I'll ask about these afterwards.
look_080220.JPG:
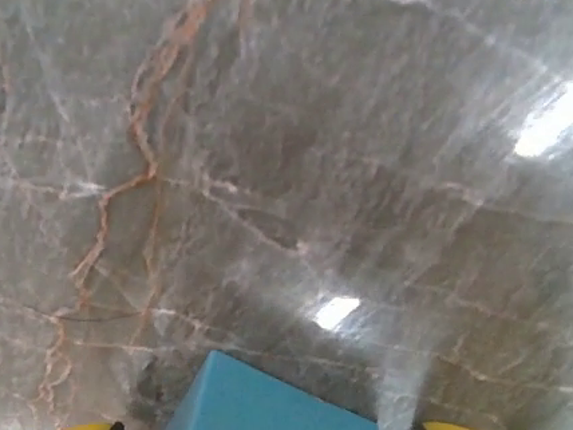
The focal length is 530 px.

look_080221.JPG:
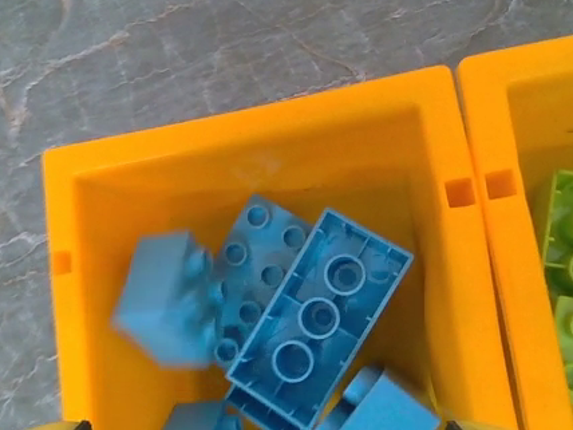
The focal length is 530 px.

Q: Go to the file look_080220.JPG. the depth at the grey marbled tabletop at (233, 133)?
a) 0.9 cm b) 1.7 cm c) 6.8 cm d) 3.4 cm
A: c) 6.8 cm
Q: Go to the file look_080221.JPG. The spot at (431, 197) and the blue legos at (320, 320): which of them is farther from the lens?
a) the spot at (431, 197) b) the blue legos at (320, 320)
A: b) the blue legos at (320, 320)
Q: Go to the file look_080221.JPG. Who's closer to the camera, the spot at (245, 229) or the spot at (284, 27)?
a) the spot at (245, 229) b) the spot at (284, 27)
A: a) the spot at (245, 229)
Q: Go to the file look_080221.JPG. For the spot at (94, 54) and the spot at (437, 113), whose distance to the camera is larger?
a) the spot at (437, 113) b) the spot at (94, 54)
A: b) the spot at (94, 54)
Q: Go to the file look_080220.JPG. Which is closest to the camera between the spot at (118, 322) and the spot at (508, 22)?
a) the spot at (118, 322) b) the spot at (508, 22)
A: b) the spot at (508, 22)
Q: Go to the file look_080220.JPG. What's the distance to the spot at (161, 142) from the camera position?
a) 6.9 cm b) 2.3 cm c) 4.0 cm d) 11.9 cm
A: a) 6.9 cm
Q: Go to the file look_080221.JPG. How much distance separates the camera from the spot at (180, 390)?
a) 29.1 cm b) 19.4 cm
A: b) 19.4 cm
